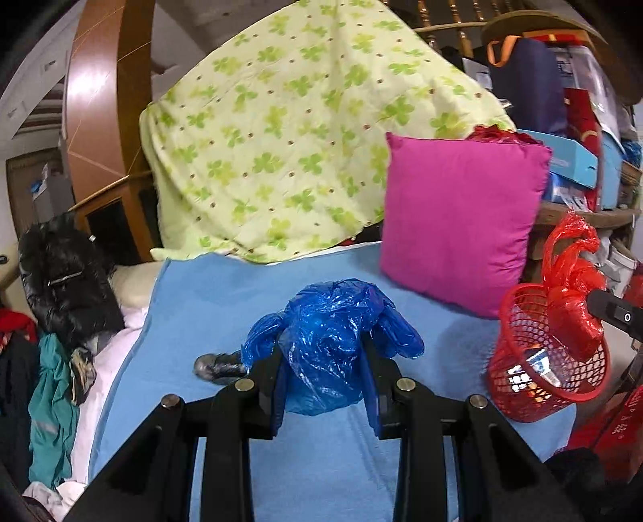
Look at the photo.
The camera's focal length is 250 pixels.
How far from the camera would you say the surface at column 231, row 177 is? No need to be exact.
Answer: 93 cm
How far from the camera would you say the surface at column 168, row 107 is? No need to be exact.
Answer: 77 cm
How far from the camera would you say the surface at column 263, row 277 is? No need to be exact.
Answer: 74 cm
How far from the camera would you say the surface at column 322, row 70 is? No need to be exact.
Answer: 80 cm
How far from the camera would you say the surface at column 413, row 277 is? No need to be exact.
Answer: 54 cm
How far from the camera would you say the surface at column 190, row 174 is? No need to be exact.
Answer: 86 cm
